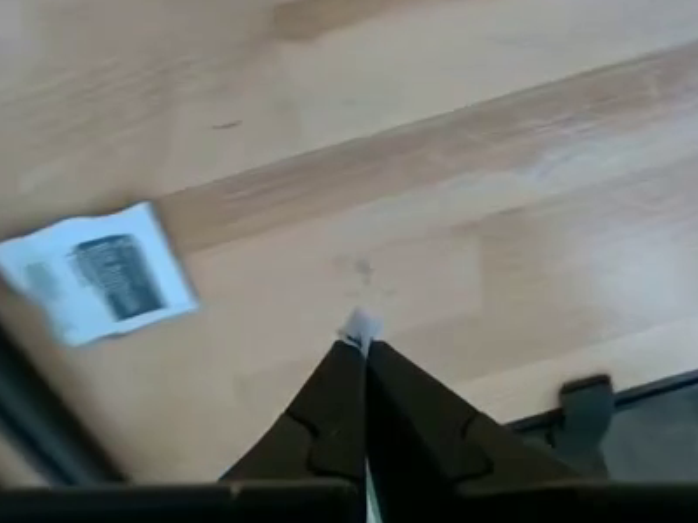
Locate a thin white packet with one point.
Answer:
[356,330]

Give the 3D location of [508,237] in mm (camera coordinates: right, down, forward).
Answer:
(62, -9, 227)

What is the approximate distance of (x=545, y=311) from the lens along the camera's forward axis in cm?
25.8

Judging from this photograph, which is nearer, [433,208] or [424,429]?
[424,429]

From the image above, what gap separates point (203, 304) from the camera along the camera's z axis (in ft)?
0.703

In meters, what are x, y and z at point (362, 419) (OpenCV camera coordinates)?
(0.002, 0.021, 0.074)

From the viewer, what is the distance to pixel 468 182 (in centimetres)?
20.7

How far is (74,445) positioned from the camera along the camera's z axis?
0.750 feet

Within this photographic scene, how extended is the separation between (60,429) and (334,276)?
5.05 inches

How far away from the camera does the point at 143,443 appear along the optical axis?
0.258 meters

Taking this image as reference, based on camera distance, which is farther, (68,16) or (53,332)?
(53,332)

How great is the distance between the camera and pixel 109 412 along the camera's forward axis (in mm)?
241

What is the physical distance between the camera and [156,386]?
9.33 inches

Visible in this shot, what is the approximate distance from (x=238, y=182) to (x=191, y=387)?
103 mm

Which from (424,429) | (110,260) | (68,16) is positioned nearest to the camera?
(424,429)

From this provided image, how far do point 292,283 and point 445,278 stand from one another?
63 millimetres

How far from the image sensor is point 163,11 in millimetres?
151

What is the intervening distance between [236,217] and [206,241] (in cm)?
1.4
